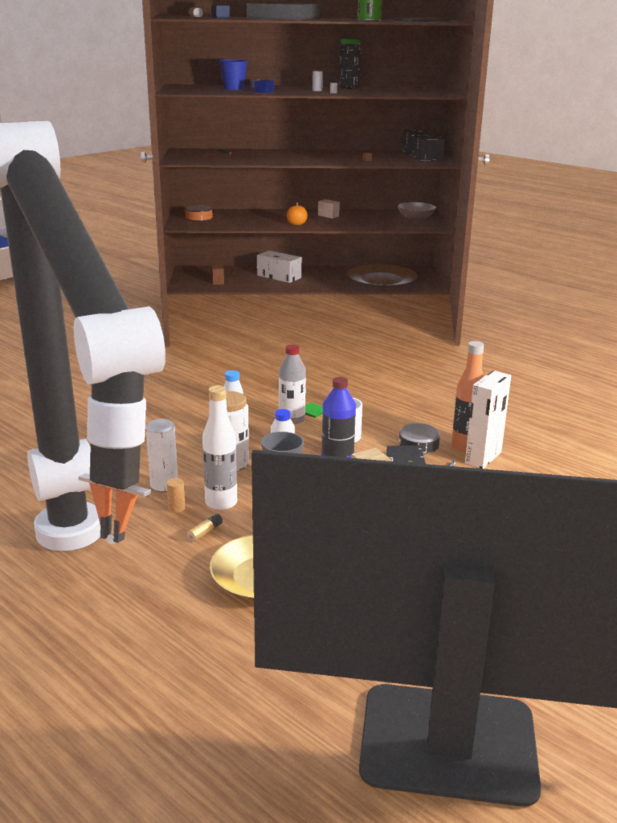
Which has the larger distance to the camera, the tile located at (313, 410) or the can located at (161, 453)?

The tile

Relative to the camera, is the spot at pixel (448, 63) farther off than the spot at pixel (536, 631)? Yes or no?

Yes

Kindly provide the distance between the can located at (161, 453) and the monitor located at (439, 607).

~75 cm

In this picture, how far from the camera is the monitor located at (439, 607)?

~102 cm

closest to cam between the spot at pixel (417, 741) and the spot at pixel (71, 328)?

The spot at pixel (417, 741)

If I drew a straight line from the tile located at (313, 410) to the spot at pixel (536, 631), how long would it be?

~102 cm

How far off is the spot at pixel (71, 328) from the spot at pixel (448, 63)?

~143 cm

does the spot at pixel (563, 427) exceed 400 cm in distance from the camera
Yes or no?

No

